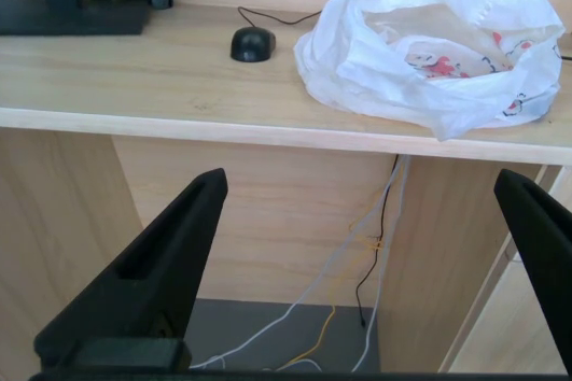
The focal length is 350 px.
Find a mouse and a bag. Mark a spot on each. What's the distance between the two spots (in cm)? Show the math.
Mouse: at (253, 43), depth ≈ 43.8 cm
Bag: at (440, 61), depth ≈ 46.2 cm
Offset across the image ≈ 24.1 cm
Depth offset = 46.2 - 43.8 = 2.4 cm
Straight-line distance = √(offset across the image² + depth offset²) = √(24.1² + 2.4²) = 24.2 cm
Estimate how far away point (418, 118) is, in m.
0.273
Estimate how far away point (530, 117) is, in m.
0.334
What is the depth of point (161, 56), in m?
0.433
